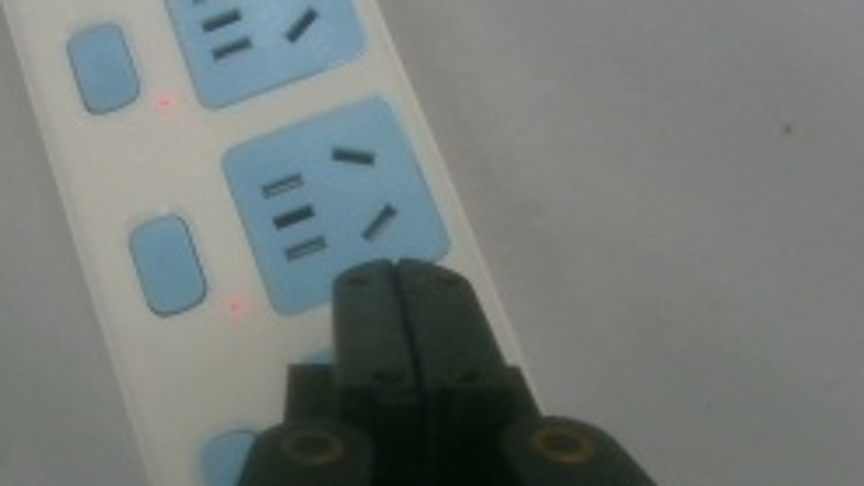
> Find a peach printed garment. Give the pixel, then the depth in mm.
I can't answer that: there isn't a peach printed garment in the photo.
> width of the blue switch near (166,263) in mm?
About 12 millimetres.
